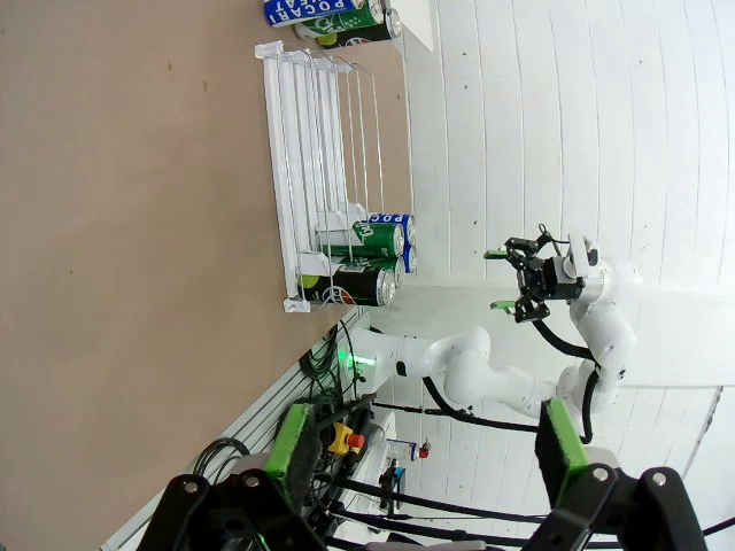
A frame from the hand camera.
Find the distance between the white rack at pixel 302,77 and the black can at pixel 363,286.
=> around 33.3 cm
What's the range from the camera to the blue can at pixel 281,16?
=> around 48.6 cm
Width of the black can at pixel 363,286 please.
=> around 5.1 cm
The black can at pixel 363,286, length end to end?
=> around 13.5 cm
